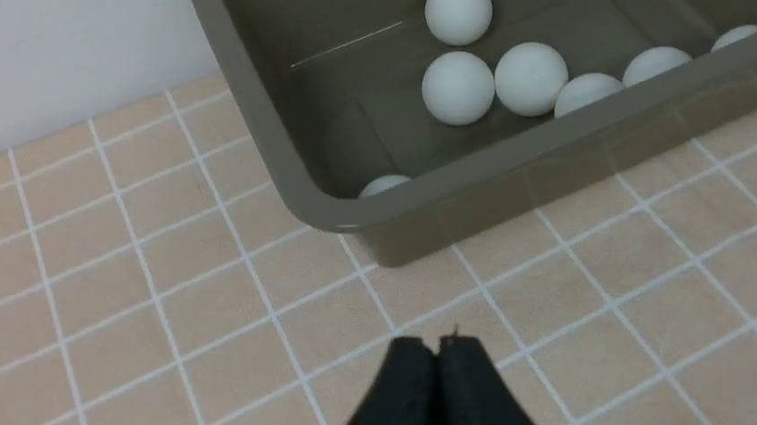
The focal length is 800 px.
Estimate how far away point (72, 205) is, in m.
0.446
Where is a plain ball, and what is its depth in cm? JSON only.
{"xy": [456, 8], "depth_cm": 46.7}
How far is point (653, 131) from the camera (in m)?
0.389
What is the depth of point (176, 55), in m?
0.492
